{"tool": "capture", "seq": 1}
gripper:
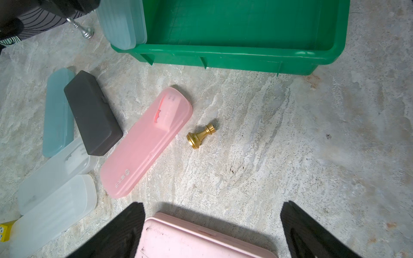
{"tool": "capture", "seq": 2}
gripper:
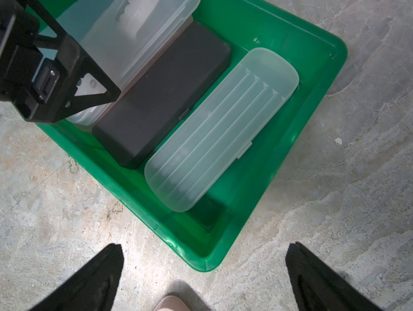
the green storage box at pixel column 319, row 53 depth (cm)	19
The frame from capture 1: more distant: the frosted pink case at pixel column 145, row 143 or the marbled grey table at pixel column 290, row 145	frosted pink case
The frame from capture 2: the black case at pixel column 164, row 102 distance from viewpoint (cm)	22
